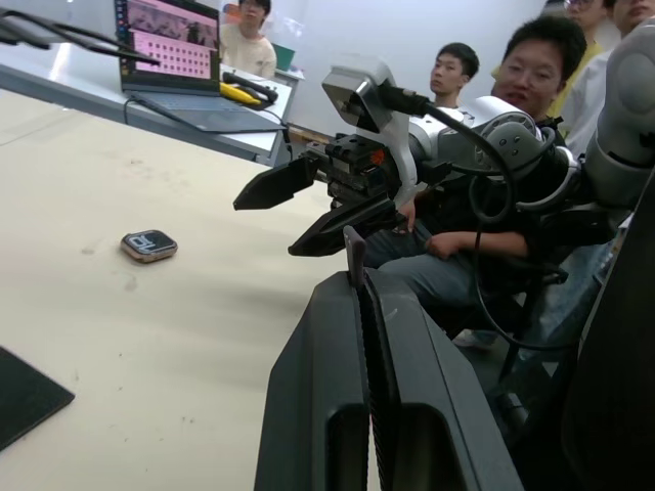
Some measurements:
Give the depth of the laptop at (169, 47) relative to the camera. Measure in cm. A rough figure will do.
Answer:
91 cm.
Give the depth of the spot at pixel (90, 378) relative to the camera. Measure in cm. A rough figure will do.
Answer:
22 cm.
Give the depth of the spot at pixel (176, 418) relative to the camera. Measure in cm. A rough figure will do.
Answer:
22 cm.
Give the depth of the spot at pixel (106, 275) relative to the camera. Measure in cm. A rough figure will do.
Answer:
30 cm.
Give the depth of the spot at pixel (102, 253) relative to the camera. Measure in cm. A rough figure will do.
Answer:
32 cm.
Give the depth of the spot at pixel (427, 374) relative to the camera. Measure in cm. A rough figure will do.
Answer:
6 cm.
